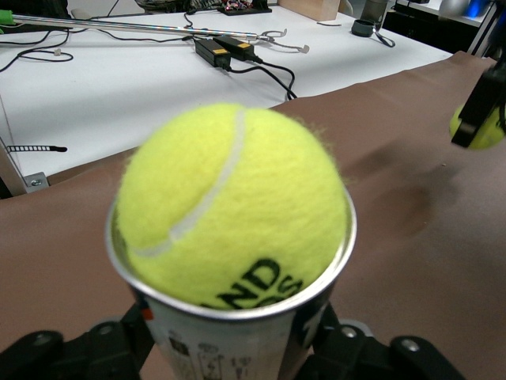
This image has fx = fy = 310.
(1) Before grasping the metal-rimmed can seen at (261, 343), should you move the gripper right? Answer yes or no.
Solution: Yes
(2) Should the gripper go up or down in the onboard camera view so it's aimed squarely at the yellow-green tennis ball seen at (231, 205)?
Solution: Up
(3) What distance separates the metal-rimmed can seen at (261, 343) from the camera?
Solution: About 8.8 cm
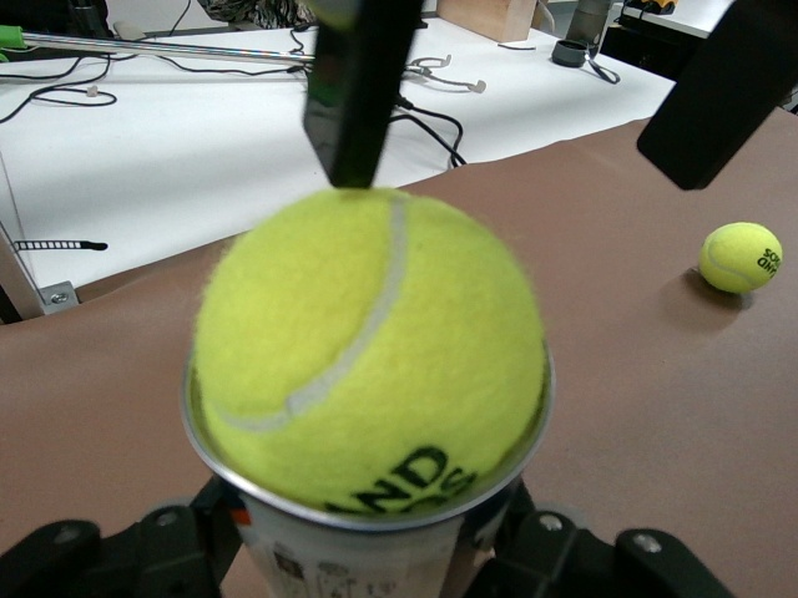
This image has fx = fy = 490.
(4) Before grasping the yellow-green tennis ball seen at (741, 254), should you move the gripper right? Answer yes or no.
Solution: Yes
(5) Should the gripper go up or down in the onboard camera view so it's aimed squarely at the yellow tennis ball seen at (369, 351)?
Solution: Up
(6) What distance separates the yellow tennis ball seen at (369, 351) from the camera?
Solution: About 8.3 cm
